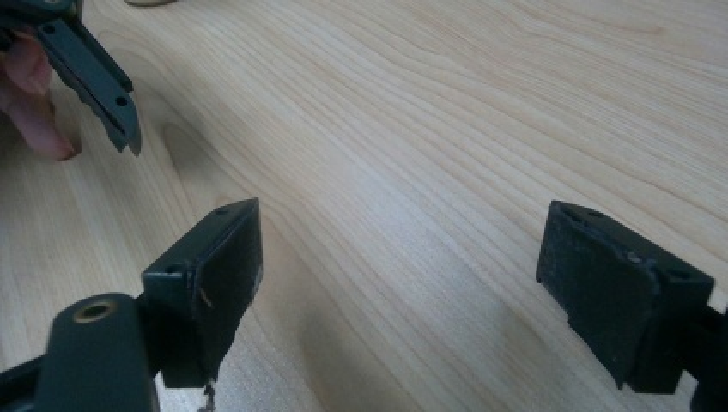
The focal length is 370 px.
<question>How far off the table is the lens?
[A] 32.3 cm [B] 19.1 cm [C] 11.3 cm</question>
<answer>[C] 11.3 cm</answer>
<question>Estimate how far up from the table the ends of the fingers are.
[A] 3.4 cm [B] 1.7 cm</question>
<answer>[B] 1.7 cm</answer>
